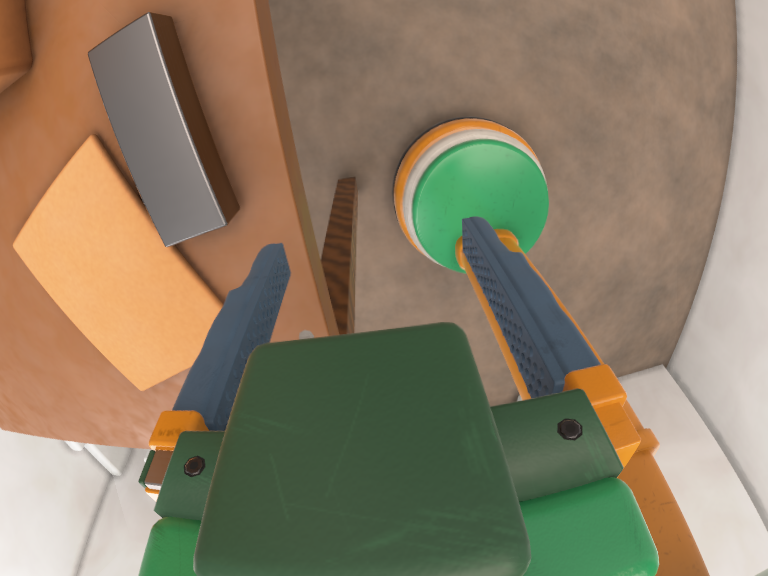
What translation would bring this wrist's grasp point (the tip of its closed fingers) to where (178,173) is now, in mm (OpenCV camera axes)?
(-115, -48, 20)

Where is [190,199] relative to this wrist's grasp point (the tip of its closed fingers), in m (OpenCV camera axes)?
(-0.110, -0.033, 0.029)

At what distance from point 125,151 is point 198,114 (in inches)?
1.99

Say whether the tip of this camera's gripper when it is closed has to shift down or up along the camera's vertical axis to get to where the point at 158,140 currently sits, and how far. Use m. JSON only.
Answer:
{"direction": "up", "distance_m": 0.066}

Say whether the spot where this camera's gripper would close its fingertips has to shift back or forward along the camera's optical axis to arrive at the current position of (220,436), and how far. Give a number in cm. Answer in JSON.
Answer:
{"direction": "back", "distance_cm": 10.4}

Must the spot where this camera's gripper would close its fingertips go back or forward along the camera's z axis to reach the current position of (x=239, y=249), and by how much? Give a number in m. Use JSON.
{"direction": "forward", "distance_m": 0.082}

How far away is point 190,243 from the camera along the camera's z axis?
0.24 m

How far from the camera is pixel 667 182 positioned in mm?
1023

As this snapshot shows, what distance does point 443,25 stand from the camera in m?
0.78

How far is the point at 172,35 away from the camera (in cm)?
16.0

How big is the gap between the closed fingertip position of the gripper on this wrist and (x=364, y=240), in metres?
0.95

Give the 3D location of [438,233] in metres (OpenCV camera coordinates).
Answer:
(0.131, -0.131, 0.886)

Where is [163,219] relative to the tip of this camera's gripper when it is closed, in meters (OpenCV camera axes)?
(-0.132, -0.024, 0.034)

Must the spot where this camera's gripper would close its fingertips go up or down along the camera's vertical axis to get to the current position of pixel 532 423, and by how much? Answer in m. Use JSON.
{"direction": "down", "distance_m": 0.042}

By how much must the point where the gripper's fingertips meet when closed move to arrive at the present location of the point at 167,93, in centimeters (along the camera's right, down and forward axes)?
(-11.4, -8.8, -0.6)

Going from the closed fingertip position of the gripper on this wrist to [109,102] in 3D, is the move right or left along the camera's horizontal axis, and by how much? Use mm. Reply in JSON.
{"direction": "left", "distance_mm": 156}

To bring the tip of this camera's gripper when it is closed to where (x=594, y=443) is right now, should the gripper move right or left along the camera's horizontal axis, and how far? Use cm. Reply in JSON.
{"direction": "right", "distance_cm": 4.0}

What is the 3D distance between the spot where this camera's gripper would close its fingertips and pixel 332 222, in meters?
0.58

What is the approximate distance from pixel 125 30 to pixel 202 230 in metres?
0.13
